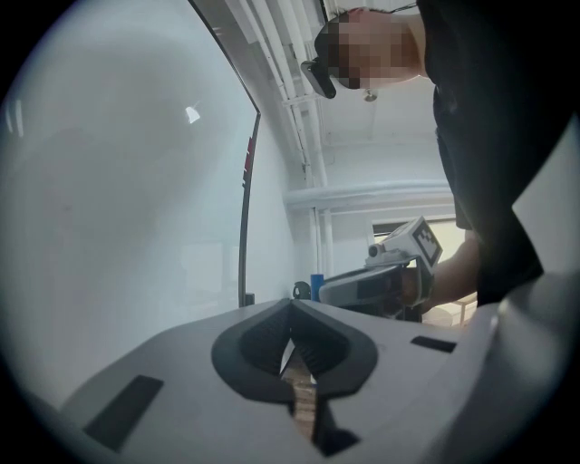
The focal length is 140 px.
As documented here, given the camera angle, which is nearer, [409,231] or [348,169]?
[409,231]

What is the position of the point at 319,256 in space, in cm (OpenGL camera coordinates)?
(41.8, -34.2, -188.2)

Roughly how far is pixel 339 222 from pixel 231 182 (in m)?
2.020

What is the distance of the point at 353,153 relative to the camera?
6.828ft

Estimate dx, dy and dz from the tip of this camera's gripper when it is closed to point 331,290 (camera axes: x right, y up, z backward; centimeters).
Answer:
(3.7, -0.9, -2.8)

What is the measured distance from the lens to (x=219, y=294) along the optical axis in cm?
20.4

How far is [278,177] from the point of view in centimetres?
168.1

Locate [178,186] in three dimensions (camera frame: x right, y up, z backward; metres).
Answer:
(-0.147, 0.062, -0.146)

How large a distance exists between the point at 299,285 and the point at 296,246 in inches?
28.64

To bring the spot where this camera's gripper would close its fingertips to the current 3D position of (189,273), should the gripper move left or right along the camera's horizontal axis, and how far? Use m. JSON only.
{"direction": "left", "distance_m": 0.143}

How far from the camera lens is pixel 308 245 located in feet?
6.784

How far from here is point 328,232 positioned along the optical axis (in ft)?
6.348

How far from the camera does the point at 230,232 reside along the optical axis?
0.825ft

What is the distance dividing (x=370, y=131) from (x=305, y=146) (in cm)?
139.8

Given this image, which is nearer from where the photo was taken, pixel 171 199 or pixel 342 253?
pixel 171 199

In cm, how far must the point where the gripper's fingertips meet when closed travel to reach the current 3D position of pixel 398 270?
12.2

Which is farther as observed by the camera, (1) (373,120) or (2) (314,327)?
(1) (373,120)

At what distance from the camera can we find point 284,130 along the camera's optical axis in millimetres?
1913

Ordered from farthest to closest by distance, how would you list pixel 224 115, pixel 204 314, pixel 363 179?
pixel 363 179
pixel 224 115
pixel 204 314

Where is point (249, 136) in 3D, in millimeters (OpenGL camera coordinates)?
(-116, 279, -340)

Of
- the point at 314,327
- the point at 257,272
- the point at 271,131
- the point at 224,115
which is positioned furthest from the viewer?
the point at 271,131

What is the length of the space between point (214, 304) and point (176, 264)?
0.093m

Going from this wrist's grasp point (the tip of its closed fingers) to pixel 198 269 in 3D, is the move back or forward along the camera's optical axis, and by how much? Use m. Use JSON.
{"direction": "forward", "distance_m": 0.061}

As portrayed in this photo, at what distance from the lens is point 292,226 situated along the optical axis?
2.073m

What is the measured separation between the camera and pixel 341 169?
80.87 inches

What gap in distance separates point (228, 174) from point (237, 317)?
26.6 cm

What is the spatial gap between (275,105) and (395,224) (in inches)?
106.31
